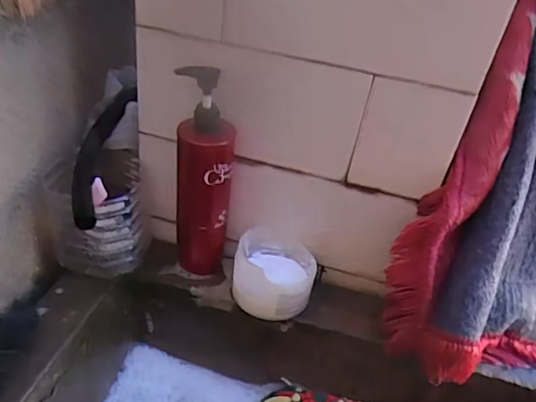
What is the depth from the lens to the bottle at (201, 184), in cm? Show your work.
Opposite edges: (205, 66), (207, 276)
True span across the line of sight ≈ 26.2 cm
Apparent span = √((207 − 205)² + (276 − 66)²) = 210 px
Focal length ≈ 520 px
Depth = focal length × true span / apparent span = 520 × 26.2 / 210 = 64.9 cm
